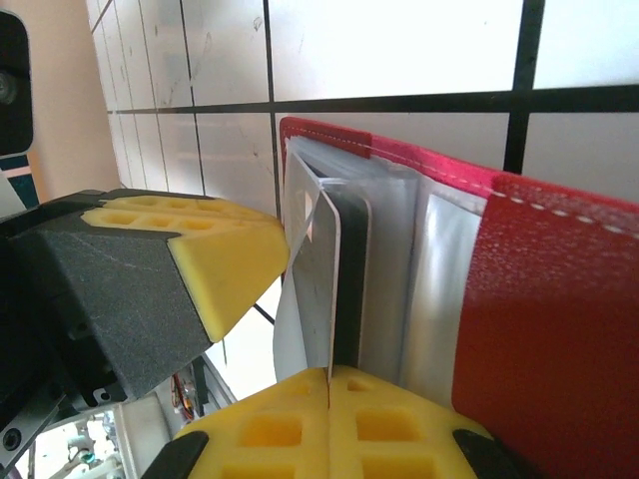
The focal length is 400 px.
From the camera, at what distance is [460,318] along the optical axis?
6.9 cm

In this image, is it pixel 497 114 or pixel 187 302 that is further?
pixel 187 302

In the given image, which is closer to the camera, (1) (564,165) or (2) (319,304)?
(1) (564,165)

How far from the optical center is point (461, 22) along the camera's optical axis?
0.078m

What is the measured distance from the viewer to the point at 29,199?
58.4 centimetres

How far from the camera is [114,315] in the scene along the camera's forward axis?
0.115 metres

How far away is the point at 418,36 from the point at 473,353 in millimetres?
68

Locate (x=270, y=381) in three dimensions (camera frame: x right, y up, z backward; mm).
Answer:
(-27, -76, -216)

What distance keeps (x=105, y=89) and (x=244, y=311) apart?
529mm

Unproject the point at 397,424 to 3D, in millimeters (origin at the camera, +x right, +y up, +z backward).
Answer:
(14, -32, -70)

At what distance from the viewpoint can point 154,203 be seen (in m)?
0.144

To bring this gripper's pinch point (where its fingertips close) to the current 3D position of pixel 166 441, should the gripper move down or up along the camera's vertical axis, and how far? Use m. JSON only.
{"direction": "down", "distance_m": 0.311}

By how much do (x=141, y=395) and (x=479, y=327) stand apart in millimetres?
108

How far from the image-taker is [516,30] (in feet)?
0.228

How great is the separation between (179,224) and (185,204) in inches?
0.89

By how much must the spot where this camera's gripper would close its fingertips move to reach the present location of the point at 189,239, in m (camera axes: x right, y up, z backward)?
(-0.039, 0.035, -0.017)

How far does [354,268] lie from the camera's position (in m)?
0.081

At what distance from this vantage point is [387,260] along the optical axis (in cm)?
8.0

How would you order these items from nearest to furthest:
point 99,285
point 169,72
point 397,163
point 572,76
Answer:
point 572,76 → point 397,163 → point 99,285 → point 169,72

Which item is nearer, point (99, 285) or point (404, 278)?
point (404, 278)

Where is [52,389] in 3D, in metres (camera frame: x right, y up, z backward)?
(-0.087, -0.048, -0.127)

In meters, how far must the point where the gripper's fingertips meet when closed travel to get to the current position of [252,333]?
0.140

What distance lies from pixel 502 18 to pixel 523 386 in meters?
0.064

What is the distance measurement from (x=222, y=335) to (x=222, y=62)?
0.421 ft

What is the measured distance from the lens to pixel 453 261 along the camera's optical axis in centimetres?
7.0

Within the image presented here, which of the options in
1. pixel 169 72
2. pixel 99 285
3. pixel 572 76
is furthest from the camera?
pixel 169 72

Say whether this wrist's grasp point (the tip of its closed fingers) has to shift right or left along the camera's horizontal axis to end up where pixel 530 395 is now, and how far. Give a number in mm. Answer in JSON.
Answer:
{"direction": "right", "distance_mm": 30}
